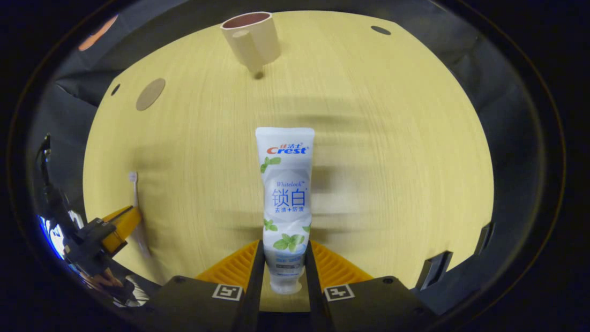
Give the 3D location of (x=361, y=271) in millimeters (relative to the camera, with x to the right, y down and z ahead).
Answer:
(41, 68, 80)

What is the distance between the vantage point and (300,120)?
0.194 metres

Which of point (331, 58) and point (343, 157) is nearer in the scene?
point (343, 157)

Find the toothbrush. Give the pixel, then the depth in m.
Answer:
(133, 178), 0.192 m

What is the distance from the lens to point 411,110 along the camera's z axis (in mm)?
191

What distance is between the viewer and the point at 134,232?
172 millimetres

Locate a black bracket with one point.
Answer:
(435, 268)

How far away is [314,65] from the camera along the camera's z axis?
21.7 cm

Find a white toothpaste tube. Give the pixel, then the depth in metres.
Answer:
(285, 187), 0.111 metres

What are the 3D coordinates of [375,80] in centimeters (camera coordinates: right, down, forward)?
(11.6, -14.0, 20.5)

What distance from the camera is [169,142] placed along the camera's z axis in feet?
0.663

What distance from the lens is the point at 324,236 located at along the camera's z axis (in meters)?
0.162

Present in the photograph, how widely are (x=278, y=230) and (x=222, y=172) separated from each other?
111mm

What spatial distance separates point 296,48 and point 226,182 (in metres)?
0.258

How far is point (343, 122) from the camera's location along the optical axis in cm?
19.0

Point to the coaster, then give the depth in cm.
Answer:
(150, 94), 24.1 cm

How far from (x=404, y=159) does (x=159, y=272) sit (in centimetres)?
38.2

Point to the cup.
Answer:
[252, 37]

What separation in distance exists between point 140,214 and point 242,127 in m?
0.217

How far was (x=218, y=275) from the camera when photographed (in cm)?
7.4

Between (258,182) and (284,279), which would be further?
(258,182)

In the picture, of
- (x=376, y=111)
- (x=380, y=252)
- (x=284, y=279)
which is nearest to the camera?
(x=284, y=279)
